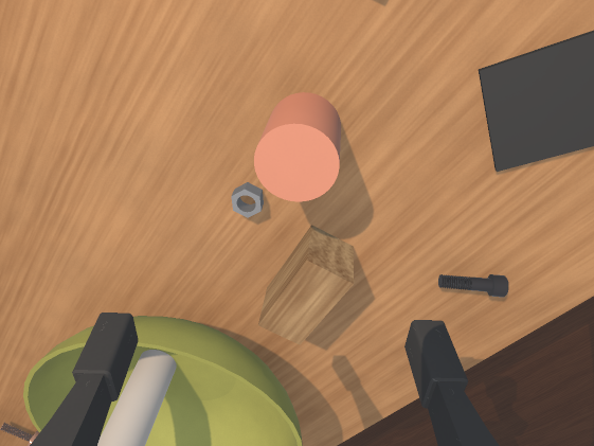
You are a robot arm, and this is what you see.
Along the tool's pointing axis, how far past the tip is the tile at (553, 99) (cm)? 11.0 cm
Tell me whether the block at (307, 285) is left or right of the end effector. Right
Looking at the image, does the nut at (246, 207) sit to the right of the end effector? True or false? False
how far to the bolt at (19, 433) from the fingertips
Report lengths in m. 0.430 m
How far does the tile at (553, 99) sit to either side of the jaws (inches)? Right 4.9 in
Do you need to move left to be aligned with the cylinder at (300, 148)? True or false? False
